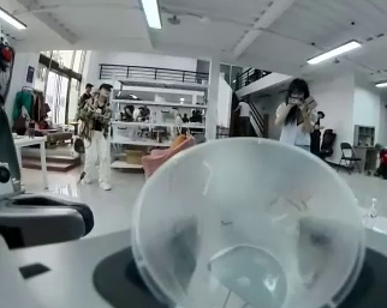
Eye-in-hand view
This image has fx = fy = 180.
From the viewpoint of this photo, the surface at x=339, y=85 is 13 ft away.
Between the surface at x=332, y=45 and the surface at x=341, y=11, the lens is nearest to the surface at x=341, y=11.
From the lens, the surface at x=219, y=33 is about 11 ft away.
